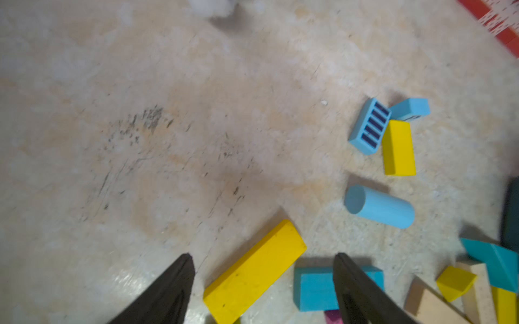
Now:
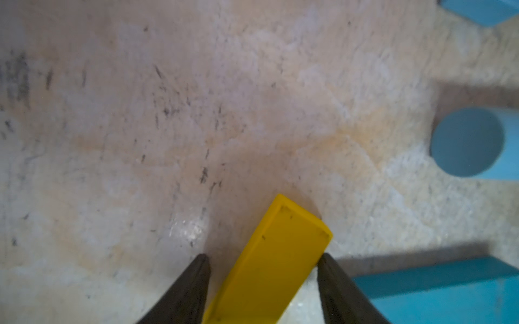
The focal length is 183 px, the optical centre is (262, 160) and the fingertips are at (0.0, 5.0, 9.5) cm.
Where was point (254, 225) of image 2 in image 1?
[256, 225]
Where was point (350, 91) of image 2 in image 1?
[311, 166]
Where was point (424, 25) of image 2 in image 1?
[343, 147]
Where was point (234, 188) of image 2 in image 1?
[250, 201]
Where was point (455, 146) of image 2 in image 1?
[352, 200]
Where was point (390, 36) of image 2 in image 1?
[329, 148]
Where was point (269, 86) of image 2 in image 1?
[276, 155]
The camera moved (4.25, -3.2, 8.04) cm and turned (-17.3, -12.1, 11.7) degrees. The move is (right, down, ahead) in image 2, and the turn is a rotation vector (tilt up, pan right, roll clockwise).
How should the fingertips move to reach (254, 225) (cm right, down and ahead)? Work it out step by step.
Same point in image 1: (256, 225)
Lens distortion: small
With the camera's turn undone = (256, 225) rotated by (17.3, 12.1, -11.7) degrees = (302, 164)
Parallax in y = 164 − 225 = -61 px
Pixels from centre = 164 − 160 = 4 px
Depth = (focal length × move down − pixels from centre × move ahead) ÷ parallax = (183 × (-3.2) − 4 × 8.04) ÷ (-61) = (-585.6 − 32.16) ÷ (-61) = -617.76 ÷ (-61) = 10.1 cm
Right of the camera ≈ -0.4 cm
Down from the camera ≈ 3.4 cm
From the fingertips = (right, down, depth) − fingertips = (-0.4, 3.4, 10.1) − (0.0, 5.0, 9.5) = (-0.4, -1.6, 0.6) cm
Between the fingers? maybe
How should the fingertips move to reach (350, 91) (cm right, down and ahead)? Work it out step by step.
Same point in image 1: (311, 166)
Lens distortion: small
With the camera's turn undone = (311, 166) rotated by (17.3, 12.1, -11.7) degrees = (353, 92)
Parallax in x = 353 − 350 = 3 px, too small to triangulate
Depth ≈ 9.1 cm
Right of the camera ≈ 4.4 cm
Down from the camera ≈ -3.2 cm
From the fingertips = (right, down, depth) − fingertips = (4.4, -3.2, 9.1) − (0.0, 5.0, 9.5) = (4.4, -8.2, -0.4) cm
Between the fingers? no
